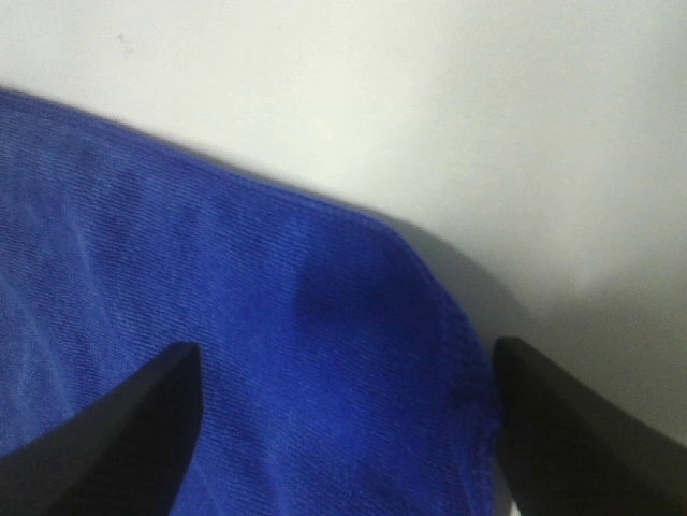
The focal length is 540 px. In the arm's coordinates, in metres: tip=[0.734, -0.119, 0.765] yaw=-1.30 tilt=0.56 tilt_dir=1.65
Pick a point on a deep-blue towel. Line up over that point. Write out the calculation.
Deep-blue towel: at (351, 402)
Where the gripper would land: (380, 347)
Error right in the image ≈ -0.008 m
Error up in the image ≈ -0.017 m
Image right, in the arm's axes = (cos(yaw), sin(yaw)) = (cos(-1.30), sin(-1.30)) = (0.267, -0.964)
Image up, in the arm's axes = (-sin(yaw), cos(yaw)) = (0.964, 0.267)
Move = error right · image right + error up · image up = -0.008 · (0.267, -0.964) + (-0.017) · (0.964, 0.267) = (-0.019, 0.003) m
Goal = tip + move = (0.734, -0.119) + (-0.019, 0.003) = (0.715, -0.116) m
Distance to move = √((-0.019)² + 0.003²) = 0.019 m
Lined up before moving (within 0.02 m)? 0.019 < 0.02, so yes
